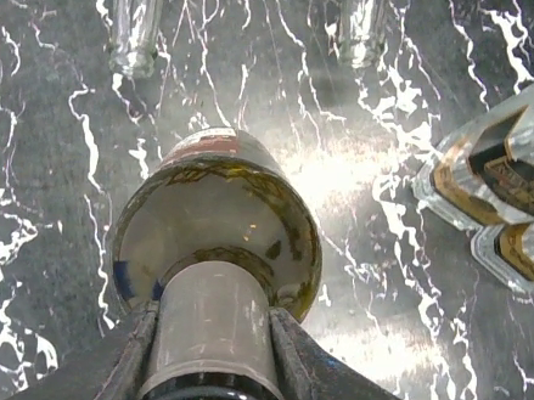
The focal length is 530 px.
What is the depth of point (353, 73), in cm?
42.5
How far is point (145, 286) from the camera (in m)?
0.16
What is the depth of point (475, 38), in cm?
42.7
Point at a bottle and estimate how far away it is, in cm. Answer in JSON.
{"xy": [217, 208], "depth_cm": 15.9}
